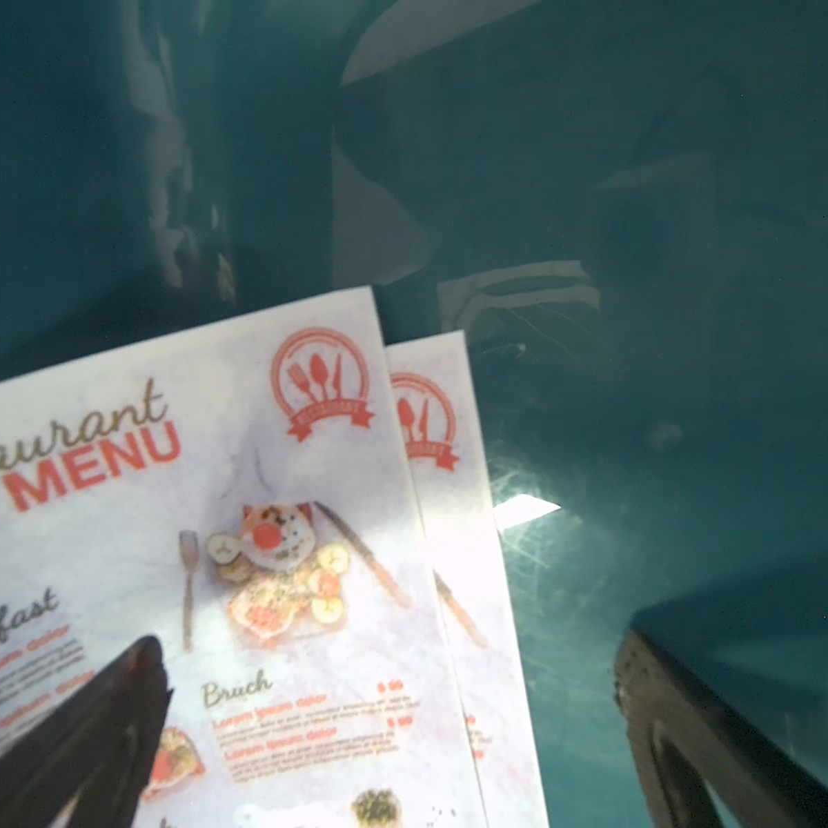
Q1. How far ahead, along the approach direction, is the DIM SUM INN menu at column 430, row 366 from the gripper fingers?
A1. About 23 mm.

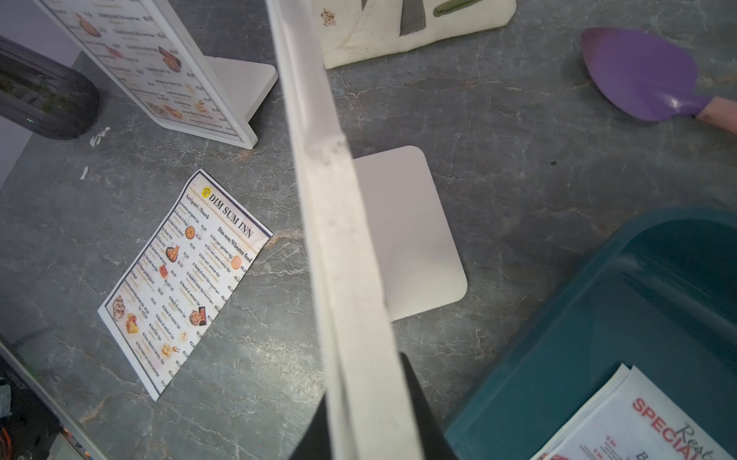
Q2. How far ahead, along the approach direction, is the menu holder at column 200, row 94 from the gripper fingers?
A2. About 220 mm.

